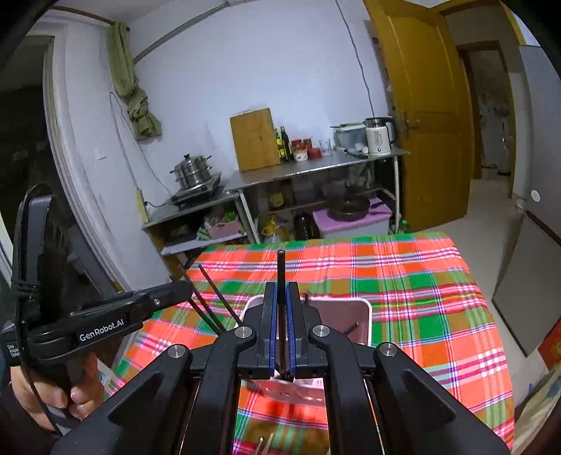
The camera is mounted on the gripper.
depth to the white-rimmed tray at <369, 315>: 200mm
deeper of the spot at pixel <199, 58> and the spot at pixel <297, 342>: The spot at pixel <199, 58>
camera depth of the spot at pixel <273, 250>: 617mm
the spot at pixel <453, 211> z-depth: 1488mm
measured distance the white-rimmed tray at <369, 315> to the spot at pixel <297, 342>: 158mm
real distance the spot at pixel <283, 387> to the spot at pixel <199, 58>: 1932mm
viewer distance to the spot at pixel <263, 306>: 96mm
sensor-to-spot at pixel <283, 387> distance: 207mm
